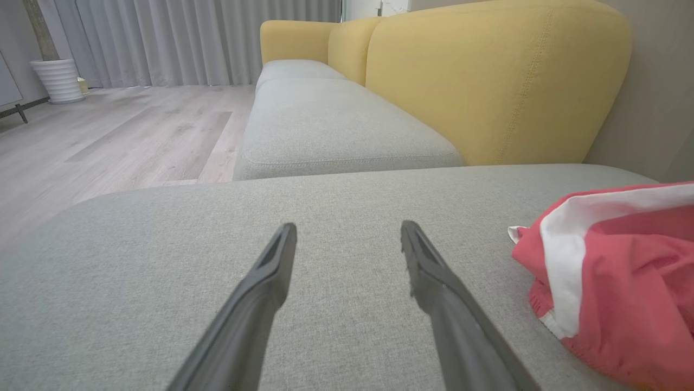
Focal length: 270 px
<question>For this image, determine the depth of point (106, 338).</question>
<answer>7.3 in from the camera.</answer>
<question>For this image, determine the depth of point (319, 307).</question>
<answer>8.4 in from the camera.</answer>
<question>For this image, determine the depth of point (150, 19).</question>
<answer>108.7 in from the camera.</answer>
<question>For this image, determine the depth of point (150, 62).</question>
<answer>116.4 in from the camera.</answer>
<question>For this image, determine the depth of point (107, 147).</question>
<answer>57.0 in from the camera.</answer>
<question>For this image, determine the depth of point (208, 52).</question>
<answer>119.5 in from the camera.</answer>
